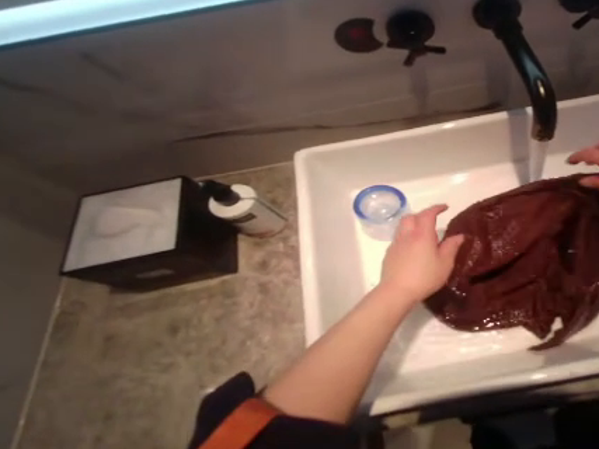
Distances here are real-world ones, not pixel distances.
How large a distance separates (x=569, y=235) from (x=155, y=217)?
51.7 cm

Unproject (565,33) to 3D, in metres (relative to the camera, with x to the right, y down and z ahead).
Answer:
(0.317, -0.310, 0.455)

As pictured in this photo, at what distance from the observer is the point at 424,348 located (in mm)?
534

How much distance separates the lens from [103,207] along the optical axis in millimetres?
705

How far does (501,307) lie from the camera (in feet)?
1.68

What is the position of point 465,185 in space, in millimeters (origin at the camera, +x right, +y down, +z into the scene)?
(231, -69, 612)

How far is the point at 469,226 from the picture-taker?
19.07 inches

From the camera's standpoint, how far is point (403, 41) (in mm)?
472

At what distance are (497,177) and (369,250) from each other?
9.11 inches

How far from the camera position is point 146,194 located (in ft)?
2.27

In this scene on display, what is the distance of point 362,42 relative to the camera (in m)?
0.49

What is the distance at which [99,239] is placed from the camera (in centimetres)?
66.9

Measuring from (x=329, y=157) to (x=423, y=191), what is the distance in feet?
0.50

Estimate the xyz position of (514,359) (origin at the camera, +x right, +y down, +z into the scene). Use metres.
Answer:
(0.233, 0.201, 0.491)

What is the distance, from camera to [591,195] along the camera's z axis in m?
0.45

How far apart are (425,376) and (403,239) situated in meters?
0.20
